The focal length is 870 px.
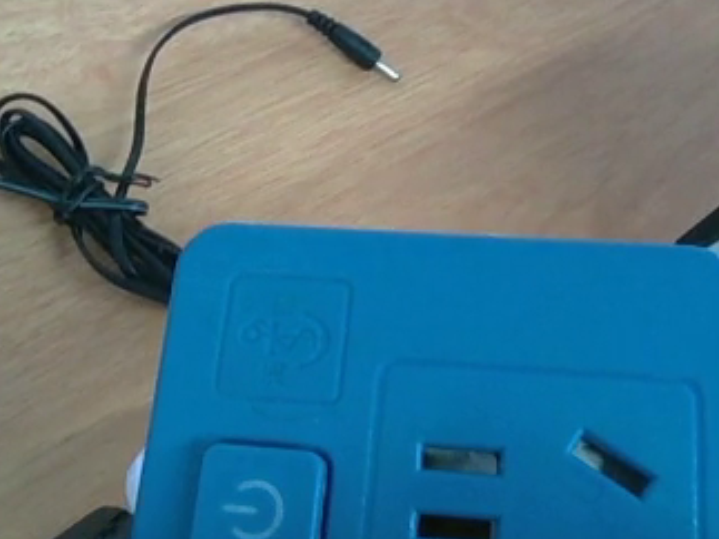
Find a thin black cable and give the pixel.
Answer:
(72, 192)

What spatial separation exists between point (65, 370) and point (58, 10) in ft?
0.36

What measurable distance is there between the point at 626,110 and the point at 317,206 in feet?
0.43

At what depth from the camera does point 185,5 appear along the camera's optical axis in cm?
27.8

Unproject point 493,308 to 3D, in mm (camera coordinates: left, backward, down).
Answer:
(-13, -86, 4)

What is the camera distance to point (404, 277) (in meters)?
0.09

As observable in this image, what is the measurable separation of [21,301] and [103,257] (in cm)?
2.3

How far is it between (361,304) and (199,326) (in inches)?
0.66

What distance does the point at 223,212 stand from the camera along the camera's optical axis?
0.835 ft

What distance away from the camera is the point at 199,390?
88 mm

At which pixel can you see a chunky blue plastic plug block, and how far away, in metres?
[452, 393], 0.084 metres

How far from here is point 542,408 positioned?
83 mm

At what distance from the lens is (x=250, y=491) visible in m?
0.08

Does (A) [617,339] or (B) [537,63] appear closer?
(A) [617,339]

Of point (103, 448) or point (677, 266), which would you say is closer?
point (677, 266)

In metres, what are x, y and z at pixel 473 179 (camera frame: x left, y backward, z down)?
(-0.038, -0.285, -0.030)

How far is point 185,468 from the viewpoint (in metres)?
0.09

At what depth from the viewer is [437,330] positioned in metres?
0.09

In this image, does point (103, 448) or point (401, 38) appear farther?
point (401, 38)
